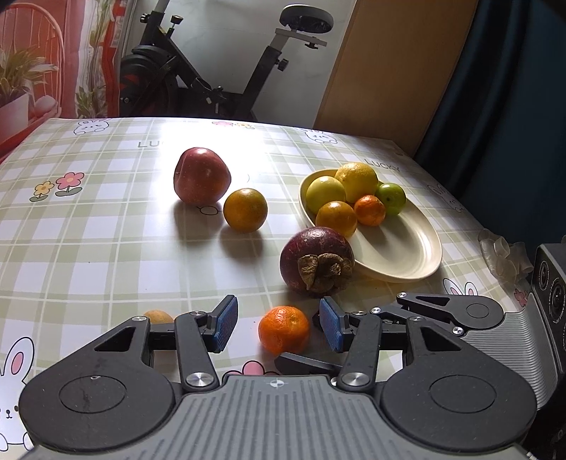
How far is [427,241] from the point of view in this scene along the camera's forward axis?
0.296 metres

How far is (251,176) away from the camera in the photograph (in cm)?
33.1

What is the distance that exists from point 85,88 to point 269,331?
37.73 inches

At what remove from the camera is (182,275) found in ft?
0.660

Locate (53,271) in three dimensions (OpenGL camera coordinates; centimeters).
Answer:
(-19.0, -2.7, -16.2)

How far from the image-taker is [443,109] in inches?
21.20

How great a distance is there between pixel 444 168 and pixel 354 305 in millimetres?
559

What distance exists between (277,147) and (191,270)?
0.279m

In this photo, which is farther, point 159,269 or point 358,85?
point 358,85

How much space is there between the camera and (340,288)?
0.195 m

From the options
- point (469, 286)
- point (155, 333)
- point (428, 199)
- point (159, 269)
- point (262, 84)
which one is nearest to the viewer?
point (155, 333)

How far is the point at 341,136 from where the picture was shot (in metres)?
0.549

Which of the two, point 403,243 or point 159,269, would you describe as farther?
point 403,243

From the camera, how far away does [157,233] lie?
225 mm

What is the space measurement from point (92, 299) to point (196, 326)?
5.16 inches

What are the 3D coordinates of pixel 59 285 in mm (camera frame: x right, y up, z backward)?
(-176, -37, -157)

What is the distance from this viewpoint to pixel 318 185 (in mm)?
277

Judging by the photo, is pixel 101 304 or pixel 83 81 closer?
pixel 101 304

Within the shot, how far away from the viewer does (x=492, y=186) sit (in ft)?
1.404

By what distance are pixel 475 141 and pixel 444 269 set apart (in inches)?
16.20

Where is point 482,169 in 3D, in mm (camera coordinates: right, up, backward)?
(463, 158, -451)

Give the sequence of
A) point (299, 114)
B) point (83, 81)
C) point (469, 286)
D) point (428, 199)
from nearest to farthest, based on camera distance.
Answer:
point (469, 286), point (428, 199), point (83, 81), point (299, 114)

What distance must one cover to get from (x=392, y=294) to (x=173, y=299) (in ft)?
0.650
